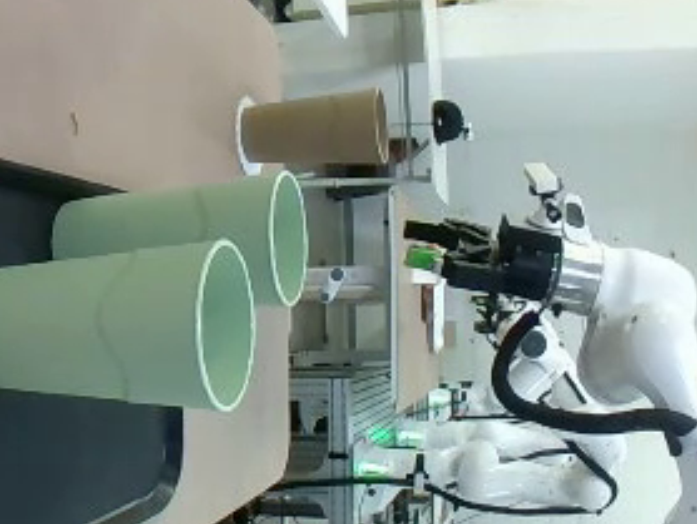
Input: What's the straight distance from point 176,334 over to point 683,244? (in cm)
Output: They're about 380.4 centimeters apart.
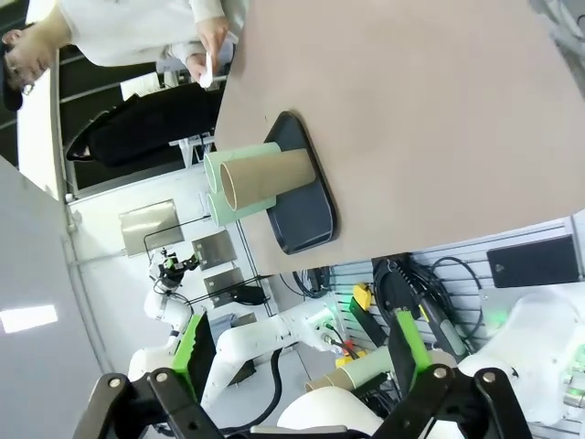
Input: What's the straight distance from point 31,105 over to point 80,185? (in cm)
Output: They're about 140.8 centimeters apart.
